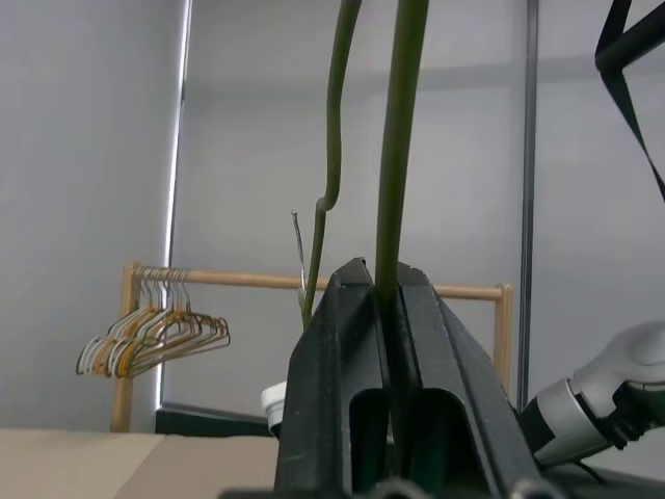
- Looking at this photo, is the spot at x=158, y=278 farther from the camera than the spot at x=520, y=213? Return a boolean.
- False
- depth from camera for the spot at x=531, y=240
- Around 1.21 m.
- How much farther away does the spot at x=527, y=46 sit than the spot at x=609, y=358?
- Around 0.91 m.
- i need the depth for the spot at x=613, y=437
- Around 0.32 m.
- For this image, determine the depth of the spot at x=178, y=75.
- Around 1.42 m.
- Estimate how far the spot at x=178, y=75 lies from the spot at x=527, y=46 in the physical scene.
- Around 1.15 m.
- Tell me the distance between the spot at x=613, y=437 and the spot at x=609, y=358.
- Around 0.06 m.
